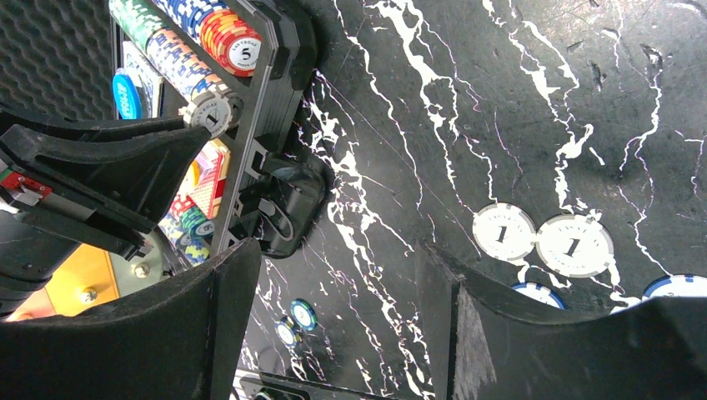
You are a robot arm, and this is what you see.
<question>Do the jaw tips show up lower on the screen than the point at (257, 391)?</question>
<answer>No.</answer>
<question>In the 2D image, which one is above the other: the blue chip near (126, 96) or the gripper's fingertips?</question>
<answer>The blue chip near (126, 96).</answer>
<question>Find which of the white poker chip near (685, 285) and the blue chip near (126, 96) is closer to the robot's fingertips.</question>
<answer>The white poker chip.</answer>
